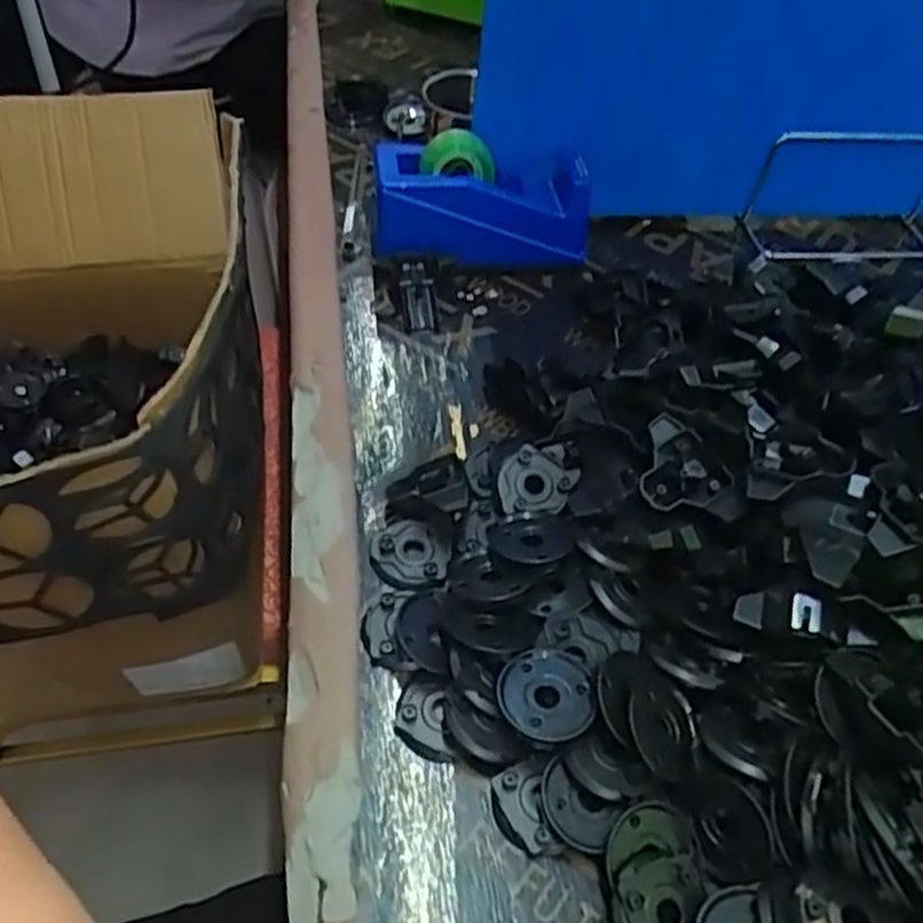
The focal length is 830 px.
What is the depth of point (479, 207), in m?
0.55
